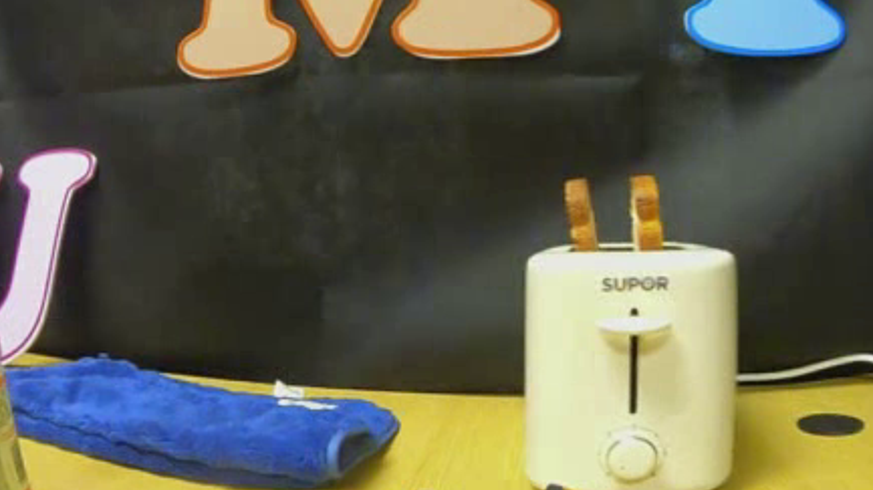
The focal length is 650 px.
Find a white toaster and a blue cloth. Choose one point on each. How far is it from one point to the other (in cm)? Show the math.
White toaster: at (628, 309), depth ≈ 37.8 cm
Blue cloth: at (251, 440), depth ≈ 39.3 cm
Gap in the image plane ≈ 26.8 cm
Depth gap = 39.3 - 37.8 = 1.5 cm
Straight-line distance = √(gap in the image plane² + depth gap²) = √(26.8² + 1.5²) = 26.8 cm
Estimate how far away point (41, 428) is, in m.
0.415
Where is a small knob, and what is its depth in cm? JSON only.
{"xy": [628, 450], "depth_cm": 36.6}
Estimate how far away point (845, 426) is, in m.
0.496
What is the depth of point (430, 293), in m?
0.690
